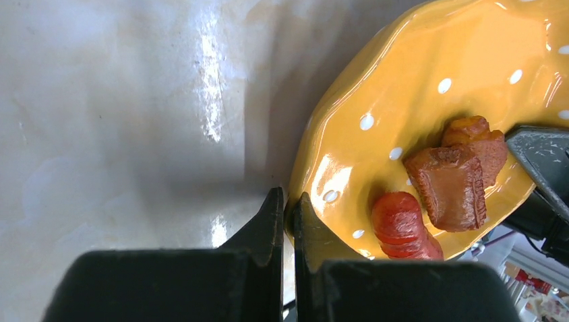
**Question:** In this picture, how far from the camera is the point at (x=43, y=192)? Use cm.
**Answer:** 9.2 centimeters

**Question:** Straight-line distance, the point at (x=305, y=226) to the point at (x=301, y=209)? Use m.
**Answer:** 0.018 meters

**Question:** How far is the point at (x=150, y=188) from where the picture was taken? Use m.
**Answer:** 0.112 meters

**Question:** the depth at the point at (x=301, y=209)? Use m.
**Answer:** 0.116 meters

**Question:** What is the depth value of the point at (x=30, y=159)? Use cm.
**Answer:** 8.7 centimeters

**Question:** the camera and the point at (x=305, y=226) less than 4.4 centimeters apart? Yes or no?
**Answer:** no

